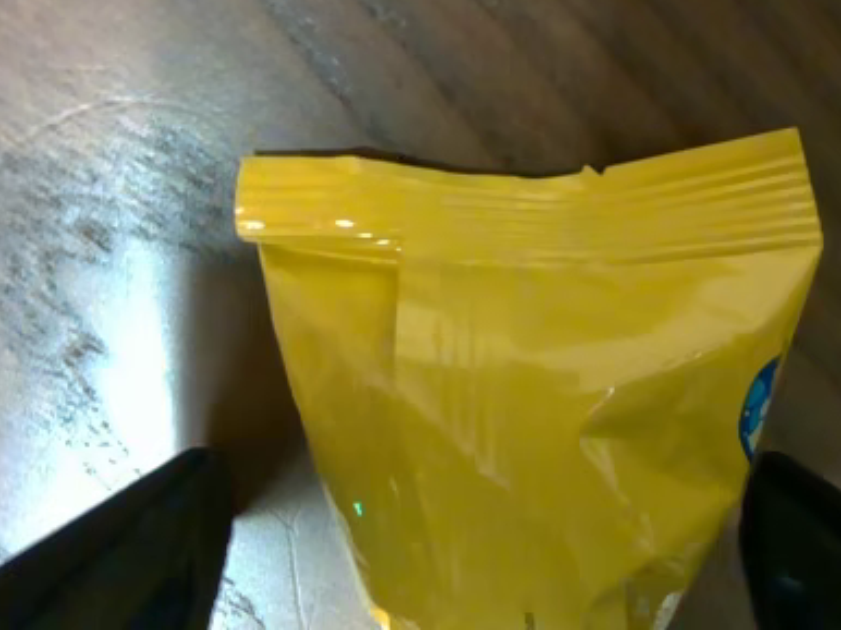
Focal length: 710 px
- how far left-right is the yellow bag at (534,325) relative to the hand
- 0.7 centimetres right
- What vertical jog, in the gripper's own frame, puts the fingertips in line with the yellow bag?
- 3.2 centimetres up
